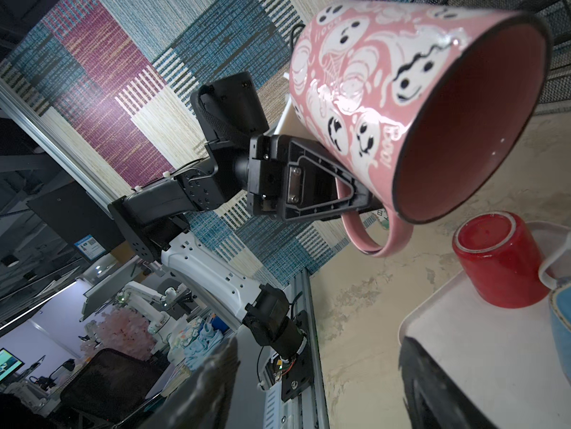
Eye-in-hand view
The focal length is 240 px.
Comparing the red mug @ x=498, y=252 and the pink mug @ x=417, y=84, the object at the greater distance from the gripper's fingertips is the red mug.
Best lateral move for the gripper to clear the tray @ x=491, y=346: left.
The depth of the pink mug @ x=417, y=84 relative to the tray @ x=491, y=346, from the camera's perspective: closer.
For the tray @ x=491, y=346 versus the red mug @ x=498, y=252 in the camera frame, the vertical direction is down.
